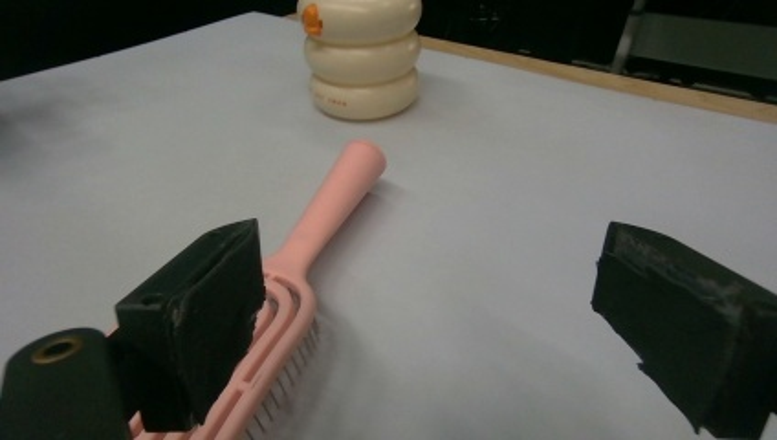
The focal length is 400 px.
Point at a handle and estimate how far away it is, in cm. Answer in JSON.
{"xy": [360, 165], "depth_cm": 24.5}
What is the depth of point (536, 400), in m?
0.166
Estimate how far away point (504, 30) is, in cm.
179.1
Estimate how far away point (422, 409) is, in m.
0.165
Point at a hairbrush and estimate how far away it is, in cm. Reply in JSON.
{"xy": [284, 334], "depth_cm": 16.5}
